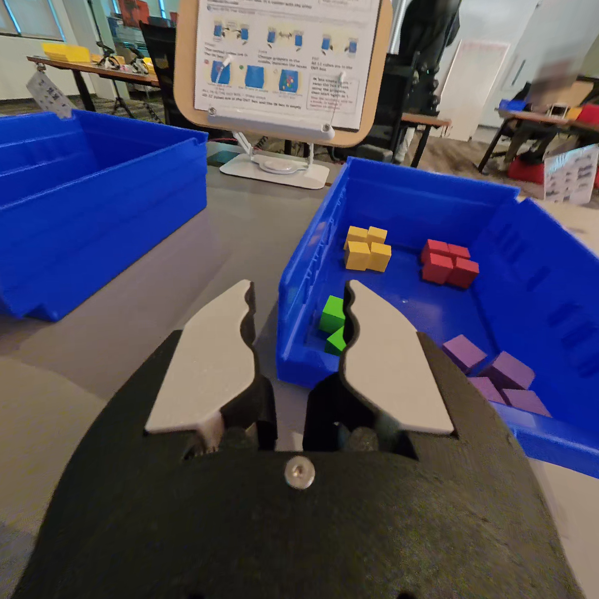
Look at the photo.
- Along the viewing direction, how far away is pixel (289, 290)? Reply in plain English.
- In this image, the depth of pixel (289, 290) is roughly 0.14 m.
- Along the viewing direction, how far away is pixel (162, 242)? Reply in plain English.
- The camera is separated from pixel (162, 242) by 0.32 m.
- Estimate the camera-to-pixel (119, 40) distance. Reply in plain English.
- Pixel (119, 40) appears at a camera distance of 4.58 m.
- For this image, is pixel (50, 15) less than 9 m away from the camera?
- Yep.
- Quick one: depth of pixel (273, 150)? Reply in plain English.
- From the lens, pixel (273, 150) is about 3.08 m away.
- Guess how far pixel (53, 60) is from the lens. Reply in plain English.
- From the viewpoint of this photo, pixel (53, 60) is 2.29 m away.
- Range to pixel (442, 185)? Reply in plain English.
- Pixel (442, 185) has a depth from the camera of 0.32 m.
